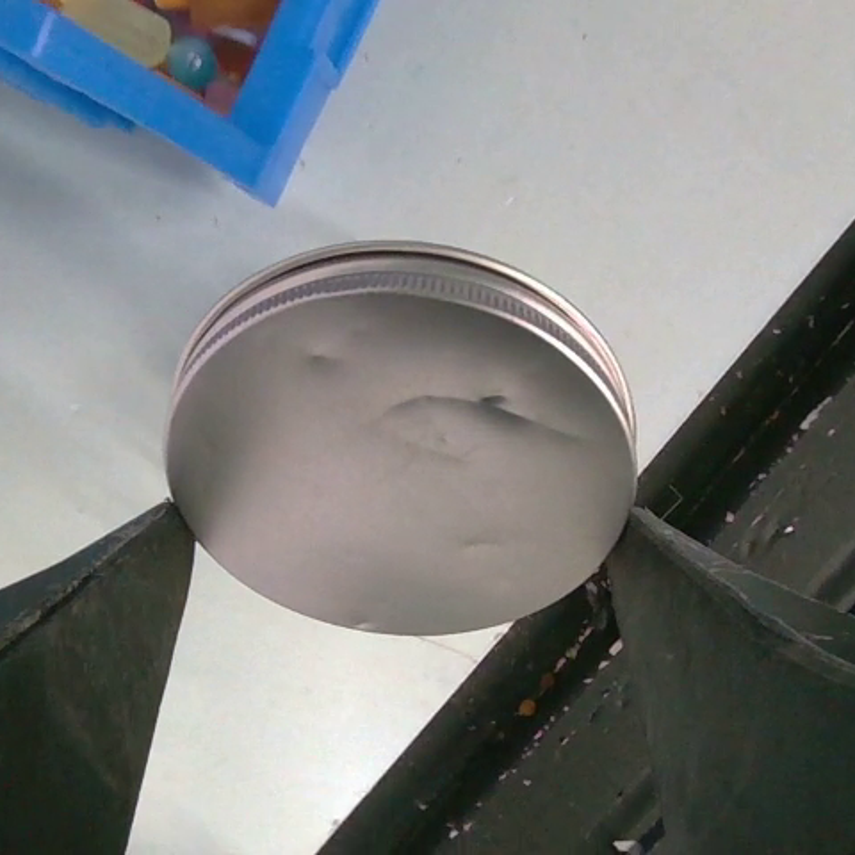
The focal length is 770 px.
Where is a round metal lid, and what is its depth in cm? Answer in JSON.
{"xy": [399, 428], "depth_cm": 12.4}
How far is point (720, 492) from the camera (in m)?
0.273
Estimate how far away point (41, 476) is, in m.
0.277
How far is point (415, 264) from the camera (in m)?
0.113
